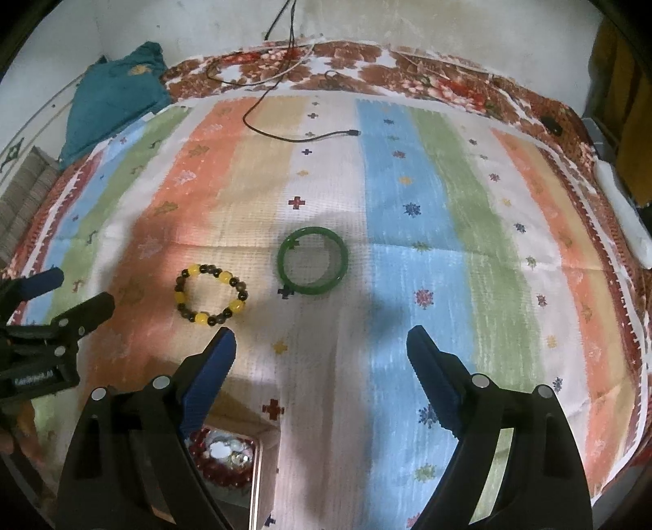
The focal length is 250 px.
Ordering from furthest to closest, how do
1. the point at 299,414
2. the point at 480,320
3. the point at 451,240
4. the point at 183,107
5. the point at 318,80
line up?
the point at 318,80 → the point at 183,107 → the point at 451,240 → the point at 480,320 → the point at 299,414

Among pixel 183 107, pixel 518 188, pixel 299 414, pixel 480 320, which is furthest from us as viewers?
pixel 183 107

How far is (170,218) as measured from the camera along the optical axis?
0.949 ft

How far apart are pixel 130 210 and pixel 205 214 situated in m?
0.15

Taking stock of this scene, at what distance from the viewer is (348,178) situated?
322 mm

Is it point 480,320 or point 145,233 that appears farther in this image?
point 145,233

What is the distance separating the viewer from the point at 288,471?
0.522 feet

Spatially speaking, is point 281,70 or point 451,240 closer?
point 451,240

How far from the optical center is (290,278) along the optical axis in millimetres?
251

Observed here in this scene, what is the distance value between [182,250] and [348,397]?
244 mm

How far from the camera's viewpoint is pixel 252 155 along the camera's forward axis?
1.146 ft

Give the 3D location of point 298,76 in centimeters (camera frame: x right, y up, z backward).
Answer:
(-7.0, 50.5, -52.0)

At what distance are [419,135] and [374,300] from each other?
13.44 inches

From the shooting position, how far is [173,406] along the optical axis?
6.1 centimetres

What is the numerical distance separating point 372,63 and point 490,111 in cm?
36.5

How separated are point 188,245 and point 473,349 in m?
0.34

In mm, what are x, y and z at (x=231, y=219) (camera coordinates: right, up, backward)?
(-115, 59, -289)

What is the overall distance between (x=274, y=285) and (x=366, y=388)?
0.436ft

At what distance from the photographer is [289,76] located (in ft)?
1.70

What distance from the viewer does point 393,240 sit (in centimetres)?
27.1

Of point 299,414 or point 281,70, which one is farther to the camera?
point 281,70

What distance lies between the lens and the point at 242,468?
156 millimetres

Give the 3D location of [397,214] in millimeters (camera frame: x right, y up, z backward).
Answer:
(88, 64, -291)
